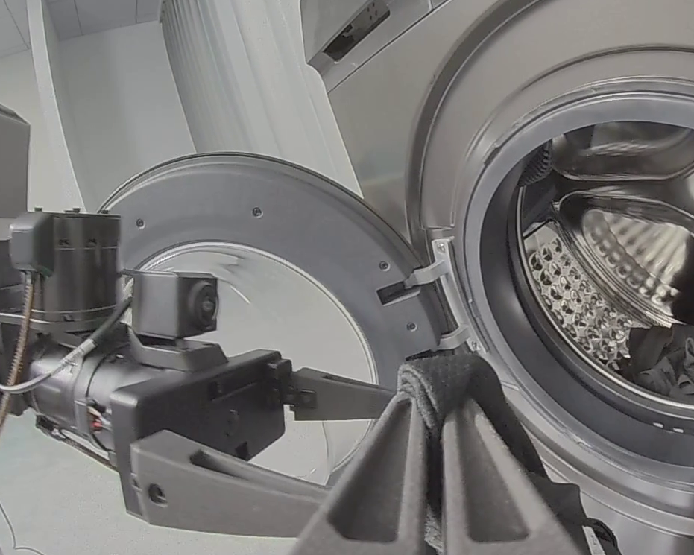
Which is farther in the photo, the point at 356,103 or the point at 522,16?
the point at 356,103

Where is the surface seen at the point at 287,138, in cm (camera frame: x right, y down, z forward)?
(-30.9, -66.8, 184.4)

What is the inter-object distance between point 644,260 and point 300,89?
145.9 centimetres

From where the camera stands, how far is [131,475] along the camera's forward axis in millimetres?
133

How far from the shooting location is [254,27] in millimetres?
1698

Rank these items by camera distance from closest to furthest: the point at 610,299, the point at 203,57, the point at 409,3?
the point at 409,3
the point at 610,299
the point at 203,57

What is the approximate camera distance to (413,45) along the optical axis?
262 mm

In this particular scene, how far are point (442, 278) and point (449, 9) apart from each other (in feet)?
0.850

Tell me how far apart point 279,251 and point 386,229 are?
104 mm

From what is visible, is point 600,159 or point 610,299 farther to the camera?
point 610,299

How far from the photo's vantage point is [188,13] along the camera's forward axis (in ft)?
9.028

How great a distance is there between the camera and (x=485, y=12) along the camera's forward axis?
7.62 inches

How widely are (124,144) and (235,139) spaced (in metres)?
1.972

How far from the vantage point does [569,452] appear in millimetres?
358

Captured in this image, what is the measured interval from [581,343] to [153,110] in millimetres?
4592

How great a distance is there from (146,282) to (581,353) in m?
0.396

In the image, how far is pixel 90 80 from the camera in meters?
3.560

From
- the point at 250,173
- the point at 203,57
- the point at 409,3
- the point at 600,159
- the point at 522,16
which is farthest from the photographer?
the point at 203,57

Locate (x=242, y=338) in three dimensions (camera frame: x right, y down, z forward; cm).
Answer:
(-10.9, 6.5, 41.4)

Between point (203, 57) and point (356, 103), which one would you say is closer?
point (356, 103)

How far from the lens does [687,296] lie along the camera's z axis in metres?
0.430

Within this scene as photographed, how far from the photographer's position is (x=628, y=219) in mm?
467

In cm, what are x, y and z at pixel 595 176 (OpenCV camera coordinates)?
(35.3, -13.4, 46.6)
